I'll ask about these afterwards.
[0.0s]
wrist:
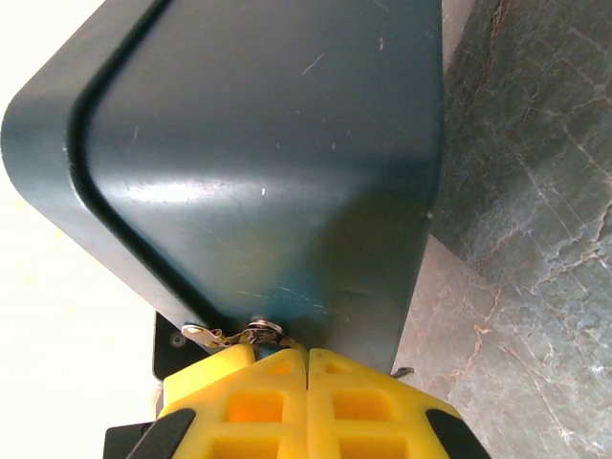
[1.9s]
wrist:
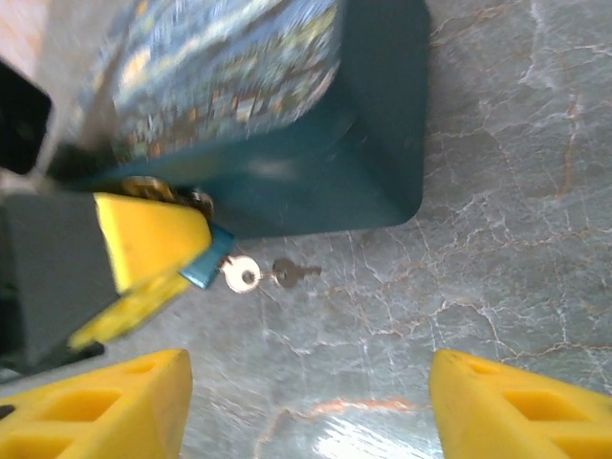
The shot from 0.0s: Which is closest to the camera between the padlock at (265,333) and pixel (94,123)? Pixel (94,123)
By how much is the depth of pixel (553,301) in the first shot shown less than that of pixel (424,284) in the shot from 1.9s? 4.0 centimetres
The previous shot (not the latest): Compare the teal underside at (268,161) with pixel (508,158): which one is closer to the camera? The teal underside at (268,161)
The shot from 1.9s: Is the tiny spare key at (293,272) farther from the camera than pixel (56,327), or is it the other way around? The tiny spare key at (293,272)
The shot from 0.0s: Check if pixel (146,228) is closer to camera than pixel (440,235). Yep
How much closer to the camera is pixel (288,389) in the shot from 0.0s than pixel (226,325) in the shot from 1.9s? 16.4 centimetres
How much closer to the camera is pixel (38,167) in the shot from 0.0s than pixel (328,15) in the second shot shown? 3.9 centimetres
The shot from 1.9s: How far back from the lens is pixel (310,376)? 19.5 centimetres
